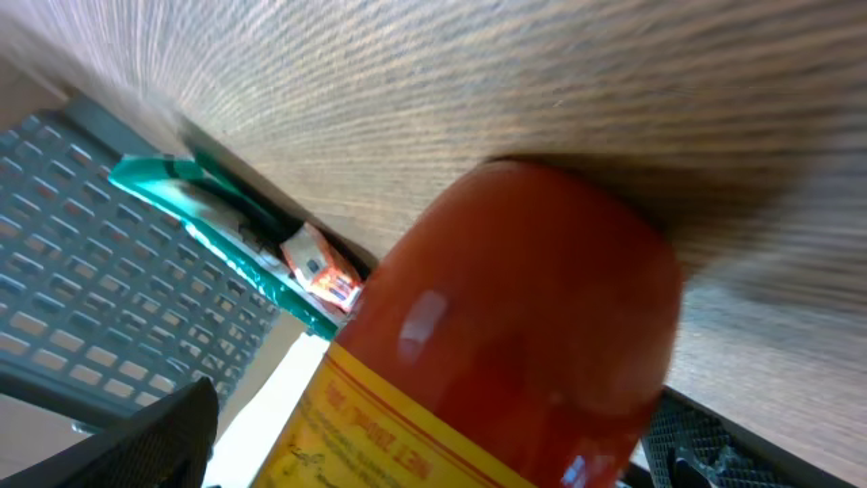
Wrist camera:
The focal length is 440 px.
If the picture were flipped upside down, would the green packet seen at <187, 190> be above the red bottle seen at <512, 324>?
no

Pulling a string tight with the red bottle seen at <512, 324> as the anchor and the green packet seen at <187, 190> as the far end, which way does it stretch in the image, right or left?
left

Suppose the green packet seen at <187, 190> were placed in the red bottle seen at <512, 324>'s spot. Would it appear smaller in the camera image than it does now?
no

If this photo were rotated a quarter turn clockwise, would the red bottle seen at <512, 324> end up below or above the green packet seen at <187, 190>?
below

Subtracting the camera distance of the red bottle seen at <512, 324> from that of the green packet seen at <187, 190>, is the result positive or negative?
positive

